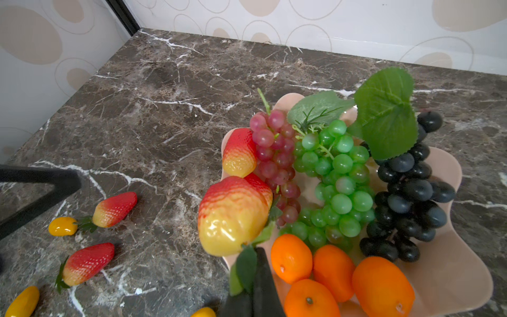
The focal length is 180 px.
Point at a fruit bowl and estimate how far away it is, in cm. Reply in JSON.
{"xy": [449, 276], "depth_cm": 14.1}
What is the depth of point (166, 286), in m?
0.226
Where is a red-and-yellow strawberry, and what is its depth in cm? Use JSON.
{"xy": [238, 157], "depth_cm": 19.2}
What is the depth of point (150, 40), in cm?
49.8
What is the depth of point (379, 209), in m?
0.177
